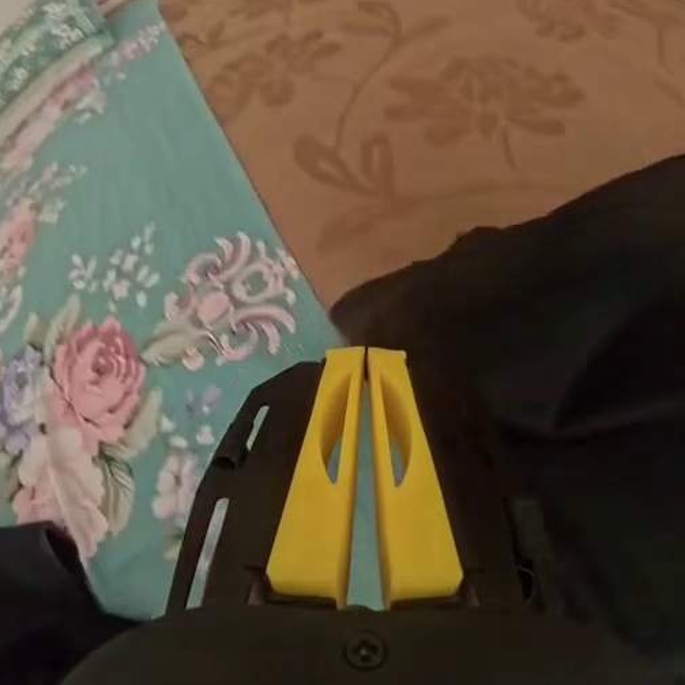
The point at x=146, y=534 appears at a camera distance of 29.4 centimeters.
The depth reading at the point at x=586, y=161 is 32.6 centimeters.
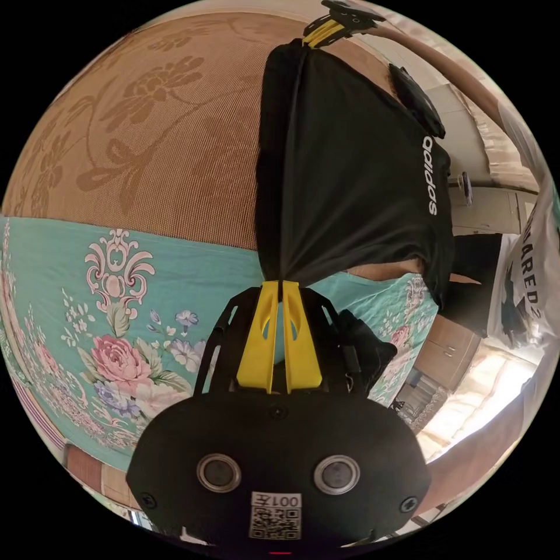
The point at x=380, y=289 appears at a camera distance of 34.2 centimeters.
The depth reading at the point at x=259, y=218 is 23.3 centimeters.
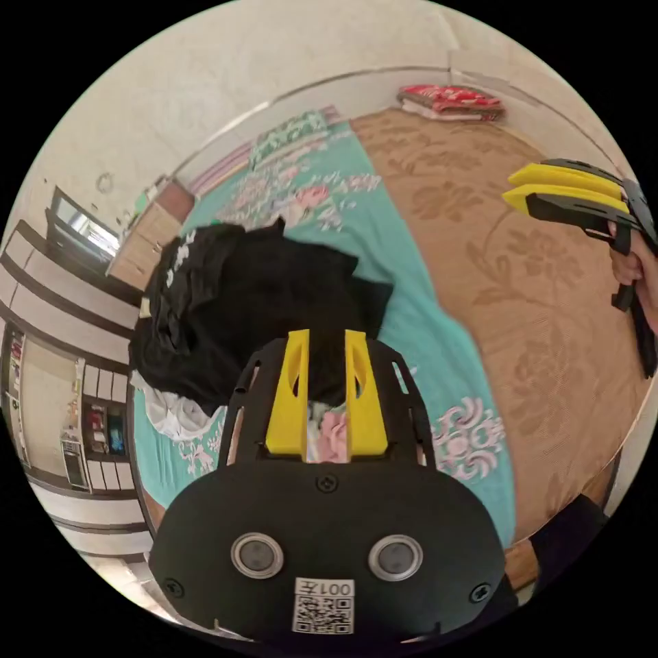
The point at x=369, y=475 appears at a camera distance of 4.9 centimeters.
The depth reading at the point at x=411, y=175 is 46.8 centimeters.
